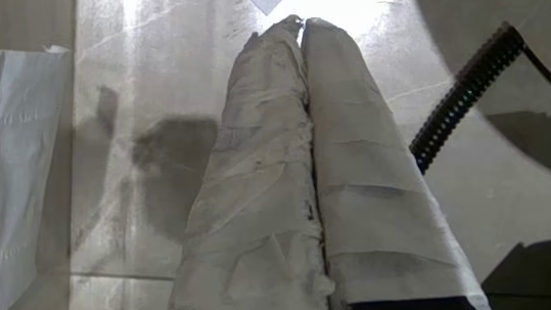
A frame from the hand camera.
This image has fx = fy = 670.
<question>Does the spot at 23,108 or the spot at 99,308 sit farther from the camera?</question>
<answer>spot at 99,308</answer>
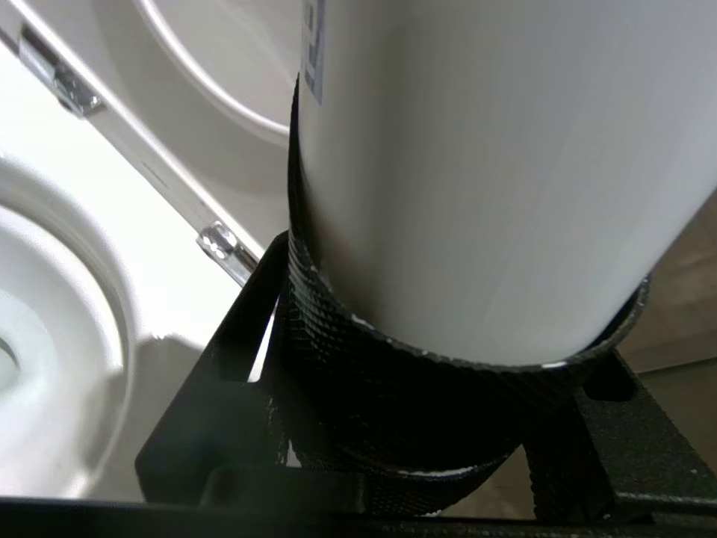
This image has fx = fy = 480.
<question>Does the bottle at 492,164 or the toilet bowl at 126,246 sit farther from the camera?</question>
<answer>toilet bowl</answer>
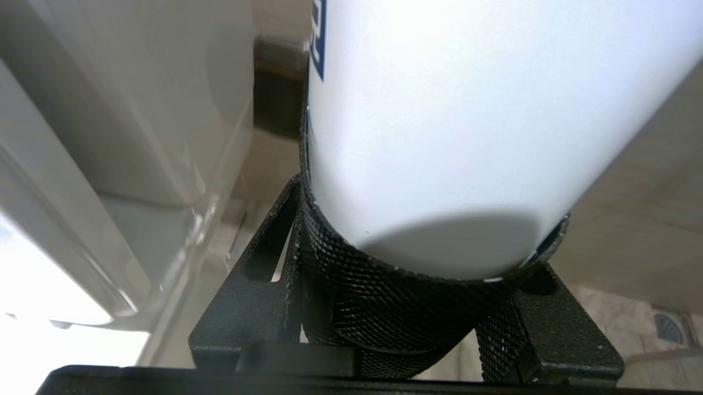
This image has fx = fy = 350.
<question>Does the spot at 93,244 or the white bottle at 467,121 sit farther from the camera?</question>
<answer>spot at 93,244</answer>
